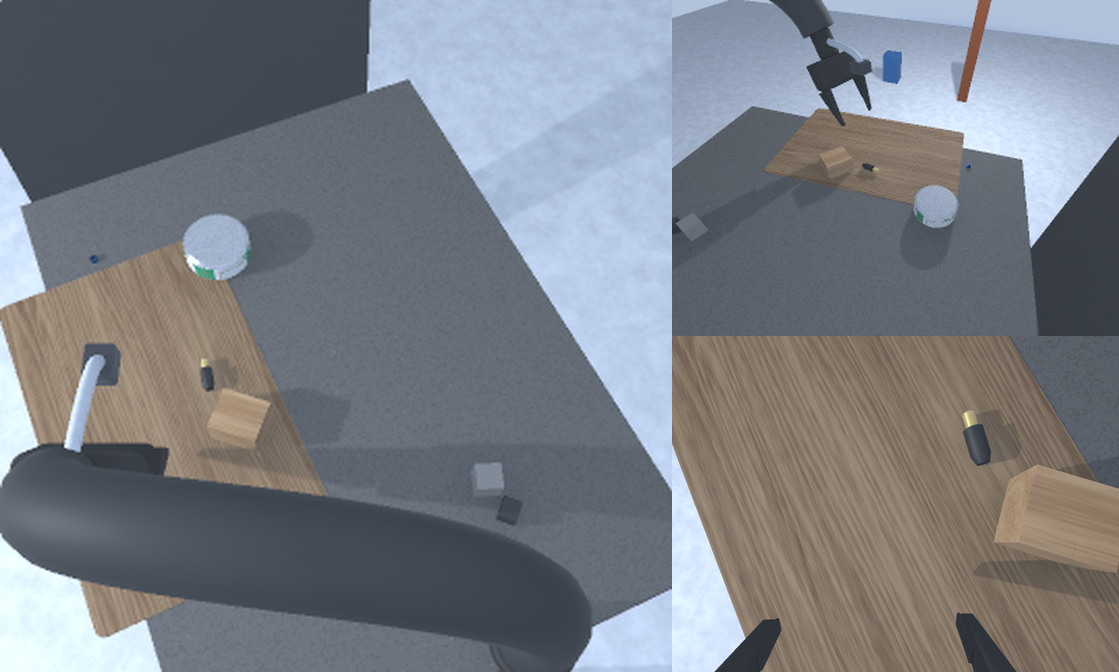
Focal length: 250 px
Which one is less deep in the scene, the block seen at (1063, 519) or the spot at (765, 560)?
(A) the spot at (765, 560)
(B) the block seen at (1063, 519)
B
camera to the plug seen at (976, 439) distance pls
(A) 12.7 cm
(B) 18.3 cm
B
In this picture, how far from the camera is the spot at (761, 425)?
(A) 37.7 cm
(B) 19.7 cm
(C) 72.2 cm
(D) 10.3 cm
B
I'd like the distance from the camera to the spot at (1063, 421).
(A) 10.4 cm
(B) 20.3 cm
B
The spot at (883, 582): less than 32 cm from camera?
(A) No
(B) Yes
B
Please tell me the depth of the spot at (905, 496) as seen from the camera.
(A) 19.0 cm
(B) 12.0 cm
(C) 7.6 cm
A
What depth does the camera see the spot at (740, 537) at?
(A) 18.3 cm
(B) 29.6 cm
A
